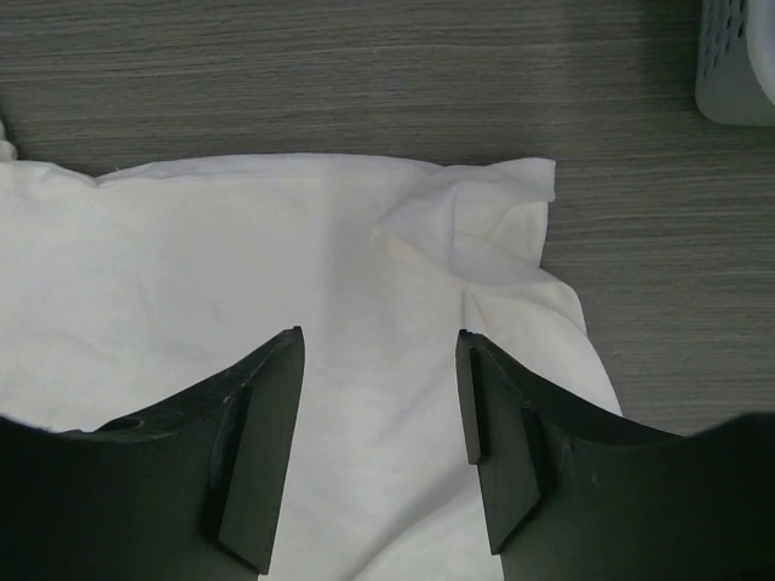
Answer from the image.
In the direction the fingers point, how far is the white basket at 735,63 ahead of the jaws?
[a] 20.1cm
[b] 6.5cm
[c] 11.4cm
[c]
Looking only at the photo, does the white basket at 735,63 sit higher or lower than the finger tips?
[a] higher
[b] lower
[a]
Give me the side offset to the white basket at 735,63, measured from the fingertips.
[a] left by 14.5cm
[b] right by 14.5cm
[b]
